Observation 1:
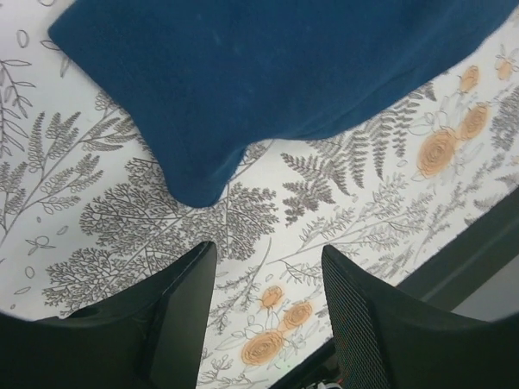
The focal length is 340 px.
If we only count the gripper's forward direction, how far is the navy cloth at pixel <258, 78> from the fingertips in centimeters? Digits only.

7.8

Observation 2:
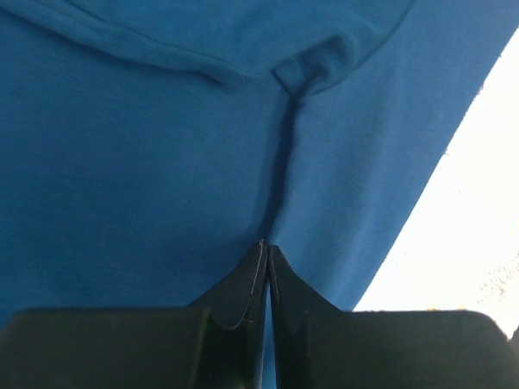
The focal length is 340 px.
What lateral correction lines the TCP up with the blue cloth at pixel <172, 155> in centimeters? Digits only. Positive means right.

-3.5

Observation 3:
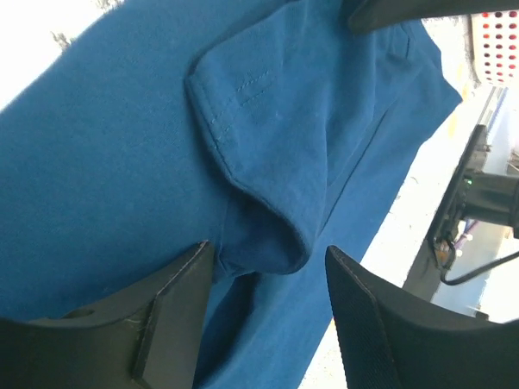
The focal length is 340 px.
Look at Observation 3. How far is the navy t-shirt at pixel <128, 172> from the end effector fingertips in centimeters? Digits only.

6.6

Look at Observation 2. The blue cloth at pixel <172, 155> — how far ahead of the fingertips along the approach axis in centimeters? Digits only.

1.5

